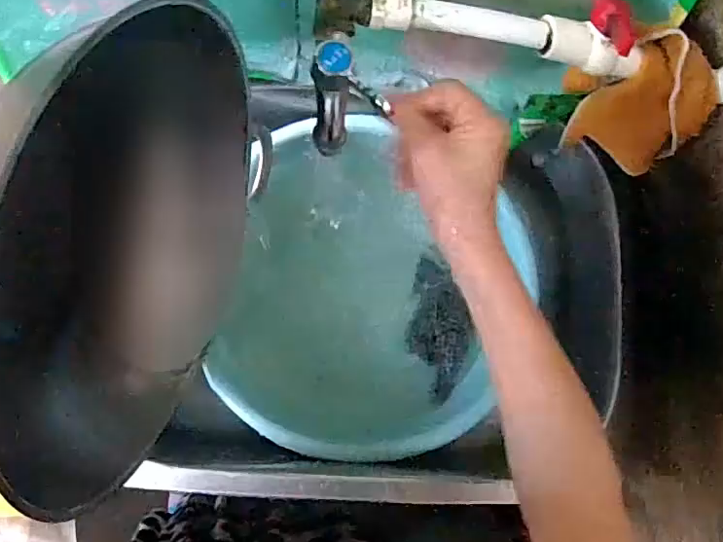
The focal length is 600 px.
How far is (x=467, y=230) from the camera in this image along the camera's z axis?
37.2 cm

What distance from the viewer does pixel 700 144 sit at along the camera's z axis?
46.8cm

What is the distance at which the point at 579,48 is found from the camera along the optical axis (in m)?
0.365

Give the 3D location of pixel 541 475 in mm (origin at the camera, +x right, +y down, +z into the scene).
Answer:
(118, 125, 353)

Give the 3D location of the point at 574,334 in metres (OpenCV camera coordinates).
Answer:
(0.231, 0.061, 0.615)

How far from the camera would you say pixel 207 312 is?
51.5 centimetres

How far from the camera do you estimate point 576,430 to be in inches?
13.78

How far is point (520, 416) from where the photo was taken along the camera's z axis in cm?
36.9

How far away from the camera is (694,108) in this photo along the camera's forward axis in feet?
1.278

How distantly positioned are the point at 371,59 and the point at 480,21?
20.0cm

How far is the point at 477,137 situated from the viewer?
36.8 centimetres

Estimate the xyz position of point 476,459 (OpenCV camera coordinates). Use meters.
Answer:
(0.125, 0.194, 0.601)

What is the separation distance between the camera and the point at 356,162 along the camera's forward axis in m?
0.617
